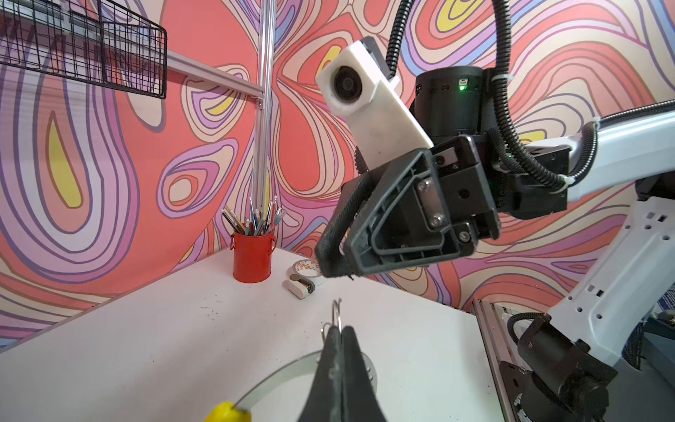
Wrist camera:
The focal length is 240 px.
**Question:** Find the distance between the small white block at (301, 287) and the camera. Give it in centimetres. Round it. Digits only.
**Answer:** 55

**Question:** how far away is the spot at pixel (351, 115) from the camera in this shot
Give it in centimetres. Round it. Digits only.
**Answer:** 16

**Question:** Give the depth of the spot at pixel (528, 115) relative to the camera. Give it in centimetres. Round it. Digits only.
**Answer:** 53

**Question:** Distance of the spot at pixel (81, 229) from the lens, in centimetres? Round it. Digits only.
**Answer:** 43

